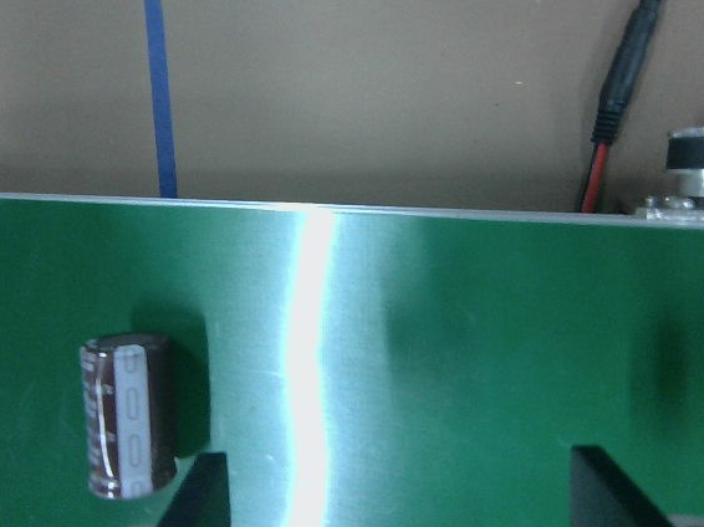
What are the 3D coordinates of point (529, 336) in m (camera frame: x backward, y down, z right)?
(-0.173, 0.022, 0.053)

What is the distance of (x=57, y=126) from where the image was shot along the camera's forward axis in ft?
0.997

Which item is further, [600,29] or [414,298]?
[600,29]

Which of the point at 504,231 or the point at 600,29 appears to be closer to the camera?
the point at 504,231

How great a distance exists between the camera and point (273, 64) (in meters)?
0.261

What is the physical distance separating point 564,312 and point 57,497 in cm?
21.4

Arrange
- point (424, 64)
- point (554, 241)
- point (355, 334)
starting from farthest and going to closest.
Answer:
1. point (424, 64)
2. point (355, 334)
3. point (554, 241)

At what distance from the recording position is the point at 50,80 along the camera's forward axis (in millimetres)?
302

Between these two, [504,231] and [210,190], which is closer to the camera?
[504,231]

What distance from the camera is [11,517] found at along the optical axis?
250 mm

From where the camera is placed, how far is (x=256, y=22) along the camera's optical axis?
0.261 metres

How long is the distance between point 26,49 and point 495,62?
246 mm

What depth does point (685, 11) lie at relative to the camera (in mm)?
207

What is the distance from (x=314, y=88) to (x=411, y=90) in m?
0.045

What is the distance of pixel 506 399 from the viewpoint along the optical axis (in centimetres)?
17.8

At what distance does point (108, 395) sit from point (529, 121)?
0.617ft

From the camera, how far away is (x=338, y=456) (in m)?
0.198

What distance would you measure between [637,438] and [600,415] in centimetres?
1.2

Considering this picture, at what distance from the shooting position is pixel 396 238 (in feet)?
0.601

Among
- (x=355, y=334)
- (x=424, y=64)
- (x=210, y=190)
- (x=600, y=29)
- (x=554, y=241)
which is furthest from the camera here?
(x=210, y=190)

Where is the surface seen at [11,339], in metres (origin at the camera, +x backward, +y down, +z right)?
(-0.241, 0.032, -0.142)

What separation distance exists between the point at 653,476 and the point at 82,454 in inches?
8.18

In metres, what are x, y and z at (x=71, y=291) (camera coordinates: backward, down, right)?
(-0.229, 0.011, -0.111)
